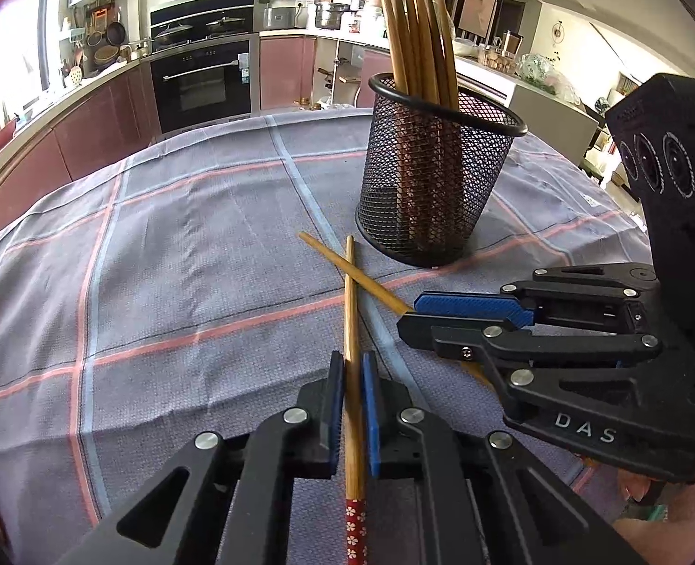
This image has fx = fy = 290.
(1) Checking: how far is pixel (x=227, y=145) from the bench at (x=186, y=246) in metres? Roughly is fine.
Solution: about 0.14 m
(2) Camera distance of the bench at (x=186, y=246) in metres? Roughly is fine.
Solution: about 0.16 m
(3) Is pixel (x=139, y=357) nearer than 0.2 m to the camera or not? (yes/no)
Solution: yes
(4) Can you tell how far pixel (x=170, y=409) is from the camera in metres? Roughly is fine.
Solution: about 0.10 m
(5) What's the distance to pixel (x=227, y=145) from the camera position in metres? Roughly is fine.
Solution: about 0.24 m
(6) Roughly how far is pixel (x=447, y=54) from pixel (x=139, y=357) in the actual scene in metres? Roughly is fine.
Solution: about 0.26 m
